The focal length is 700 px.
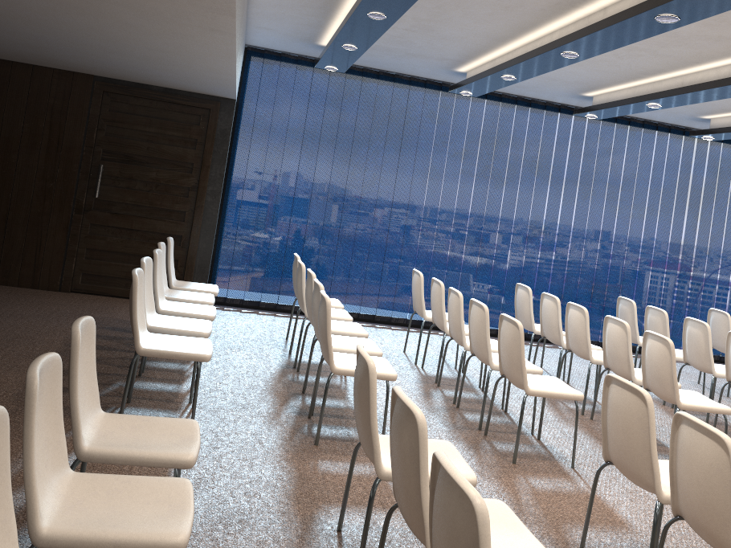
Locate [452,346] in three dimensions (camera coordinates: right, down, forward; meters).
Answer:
(1.00, 0.82, 8.29)

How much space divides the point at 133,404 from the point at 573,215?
21.1ft

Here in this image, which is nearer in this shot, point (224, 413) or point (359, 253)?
point (224, 413)

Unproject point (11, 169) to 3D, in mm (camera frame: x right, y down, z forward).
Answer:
(-3901, -1147, 7730)

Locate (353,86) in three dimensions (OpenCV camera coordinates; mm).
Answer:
(-147, -2319, 8517)

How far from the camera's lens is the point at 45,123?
772cm

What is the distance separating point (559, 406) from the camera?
631 cm

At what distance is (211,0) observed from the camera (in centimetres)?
360

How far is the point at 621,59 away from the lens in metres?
6.23

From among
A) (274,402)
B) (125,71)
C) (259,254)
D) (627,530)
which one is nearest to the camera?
(627,530)

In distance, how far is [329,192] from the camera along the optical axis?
28.3ft

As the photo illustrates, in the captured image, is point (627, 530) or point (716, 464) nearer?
point (716, 464)

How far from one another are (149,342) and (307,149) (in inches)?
177

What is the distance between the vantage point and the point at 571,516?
4025mm

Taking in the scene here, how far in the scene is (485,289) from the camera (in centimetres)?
918

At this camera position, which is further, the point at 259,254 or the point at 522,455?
the point at 259,254

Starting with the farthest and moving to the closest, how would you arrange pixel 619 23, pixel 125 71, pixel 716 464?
pixel 125 71 > pixel 619 23 > pixel 716 464

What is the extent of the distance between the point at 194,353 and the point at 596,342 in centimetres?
666

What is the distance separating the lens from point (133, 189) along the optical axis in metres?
8.05

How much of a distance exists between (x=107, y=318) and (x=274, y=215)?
2341mm

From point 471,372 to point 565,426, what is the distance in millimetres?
1500

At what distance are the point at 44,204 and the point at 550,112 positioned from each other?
6.25 m

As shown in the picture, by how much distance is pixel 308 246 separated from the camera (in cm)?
867
